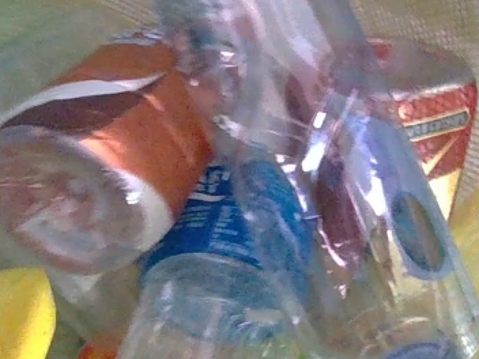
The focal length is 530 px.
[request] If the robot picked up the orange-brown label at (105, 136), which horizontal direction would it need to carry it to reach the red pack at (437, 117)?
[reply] right
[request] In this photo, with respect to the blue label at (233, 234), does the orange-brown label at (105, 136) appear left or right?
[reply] left
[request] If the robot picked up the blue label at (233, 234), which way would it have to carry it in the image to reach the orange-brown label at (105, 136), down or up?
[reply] up
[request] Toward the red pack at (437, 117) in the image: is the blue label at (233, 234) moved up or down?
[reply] up
